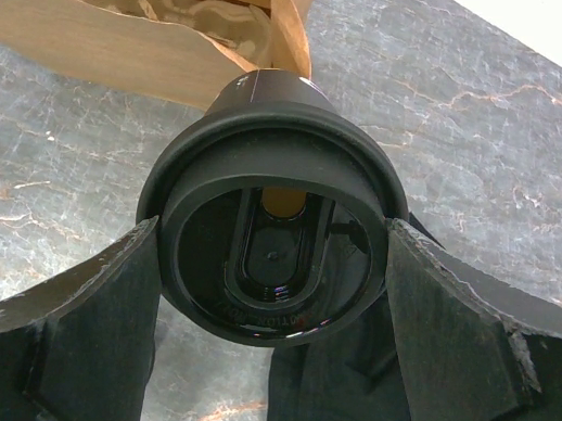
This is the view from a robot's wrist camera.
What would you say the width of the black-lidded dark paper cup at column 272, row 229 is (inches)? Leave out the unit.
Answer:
3.1
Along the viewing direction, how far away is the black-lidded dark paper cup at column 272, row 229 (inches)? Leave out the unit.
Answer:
5.7
